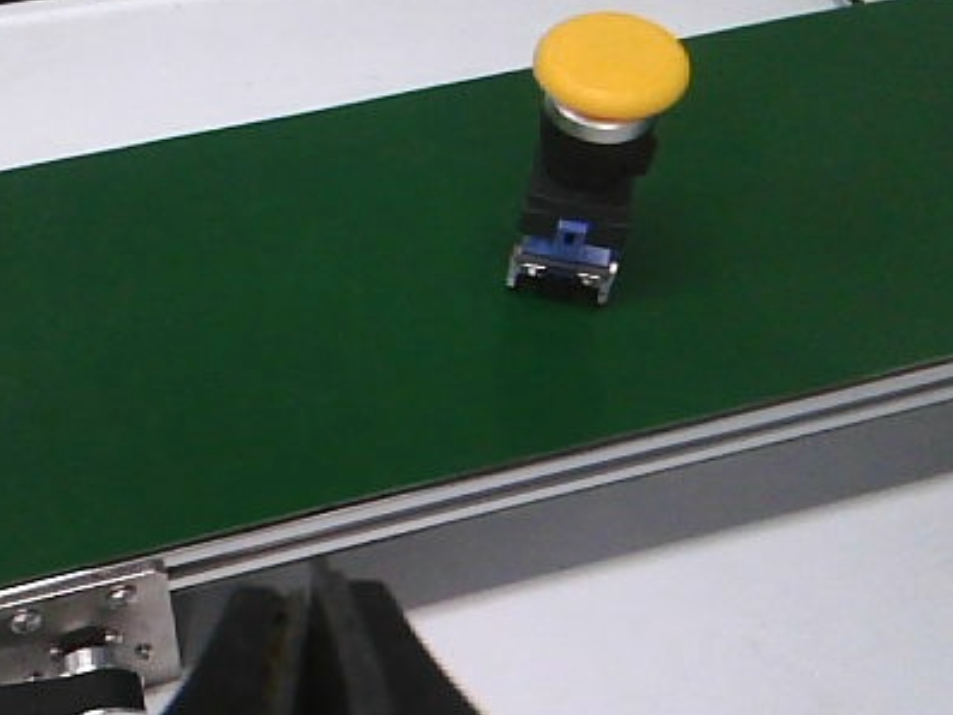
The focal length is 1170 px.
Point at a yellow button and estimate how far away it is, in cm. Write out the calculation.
Pixel: (606, 63)
Endpoints: (534, 65), (687, 65)
Size in pixels = 687 - 534 = 153 px
Real size ≈ 3.6 cm
Distance from the camera = focal length × real size / size in pixels = 1170 × 3.6 / 153 = 27.5 cm
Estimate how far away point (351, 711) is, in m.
0.093
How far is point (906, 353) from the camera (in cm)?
33.3
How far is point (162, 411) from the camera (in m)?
0.326
